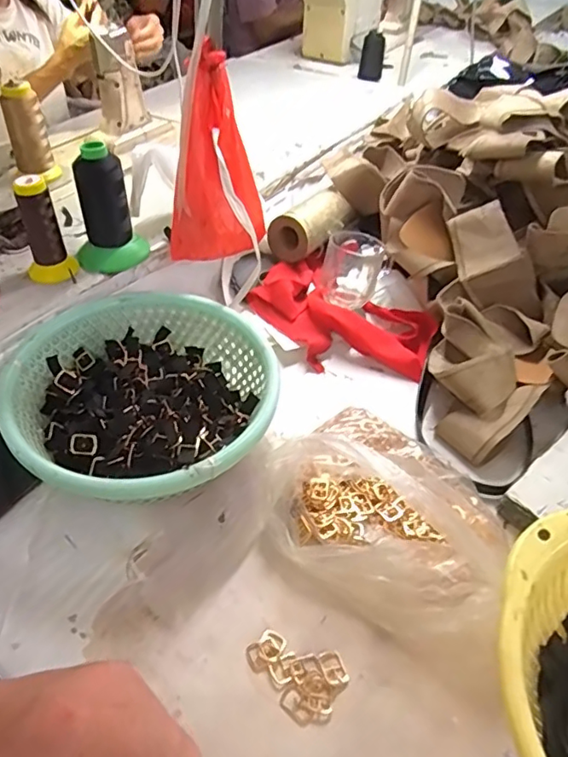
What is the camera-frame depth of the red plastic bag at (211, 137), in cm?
62.3
